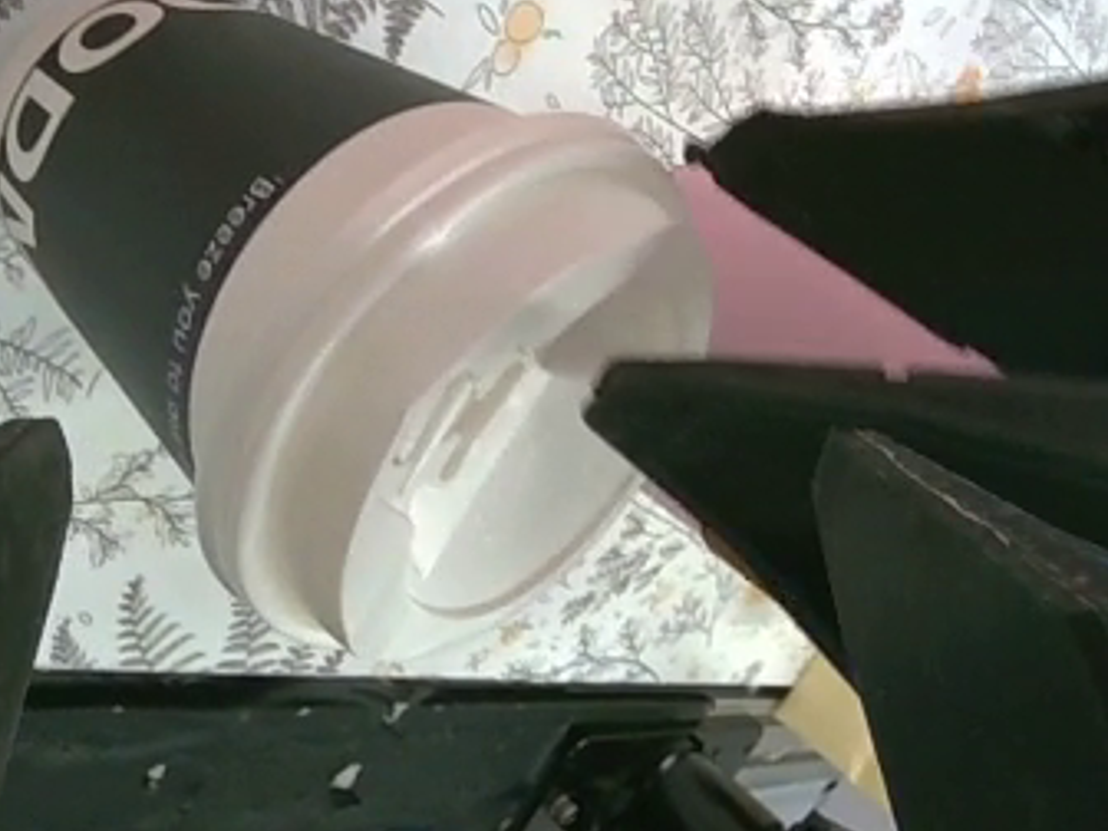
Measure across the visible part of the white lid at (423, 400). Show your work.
Actual size ≈ 8.0 cm
Edges: (308, 637), (563, 116)
Apparent size = √((563 - 308)² + (637 - 116)²) = 580 px
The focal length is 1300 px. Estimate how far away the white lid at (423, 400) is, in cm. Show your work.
Depth = focal length × actual size / apparent size = 1300 × 8.0 / 580 = 17.9 cm
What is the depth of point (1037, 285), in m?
0.217
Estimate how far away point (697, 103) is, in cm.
38.8
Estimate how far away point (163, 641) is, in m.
0.343
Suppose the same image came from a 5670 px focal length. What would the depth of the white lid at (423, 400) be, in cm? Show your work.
Depth = focal length × actual size / apparent size = 5670 × 8.0 / 580 = 78.2 cm
